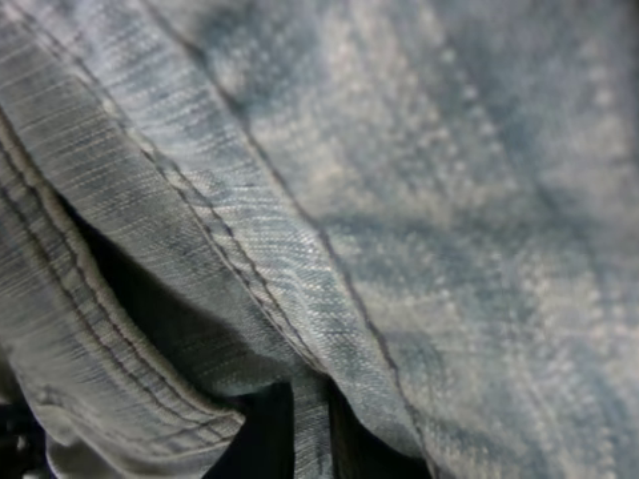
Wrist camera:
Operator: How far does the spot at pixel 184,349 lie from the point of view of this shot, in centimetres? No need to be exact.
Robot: 10 centimetres from the camera.
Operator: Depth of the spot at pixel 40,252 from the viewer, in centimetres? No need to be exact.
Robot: It's 9 centimetres away.
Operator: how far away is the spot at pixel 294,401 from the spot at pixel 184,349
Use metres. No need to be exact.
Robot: I'd say 0.03 metres.
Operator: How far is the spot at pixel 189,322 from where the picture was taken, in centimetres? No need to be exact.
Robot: Approximately 9 centimetres.
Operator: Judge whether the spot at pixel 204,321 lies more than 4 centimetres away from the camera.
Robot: yes
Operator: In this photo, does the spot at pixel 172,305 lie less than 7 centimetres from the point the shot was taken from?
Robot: no
